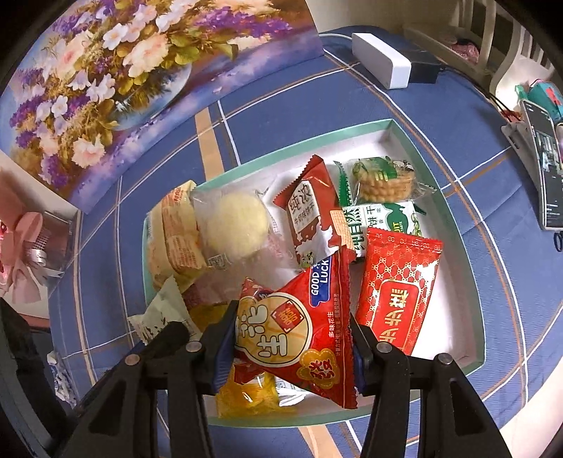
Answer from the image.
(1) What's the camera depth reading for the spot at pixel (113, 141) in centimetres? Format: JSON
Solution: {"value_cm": 25.6}
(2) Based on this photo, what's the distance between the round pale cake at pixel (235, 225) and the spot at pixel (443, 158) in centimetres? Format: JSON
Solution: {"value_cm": 21.8}
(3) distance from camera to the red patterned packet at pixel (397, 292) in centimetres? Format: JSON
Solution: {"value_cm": 13.5}
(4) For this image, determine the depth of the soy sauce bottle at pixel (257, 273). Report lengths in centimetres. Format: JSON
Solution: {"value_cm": null}
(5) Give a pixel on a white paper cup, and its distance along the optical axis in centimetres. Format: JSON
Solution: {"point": null, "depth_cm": null}
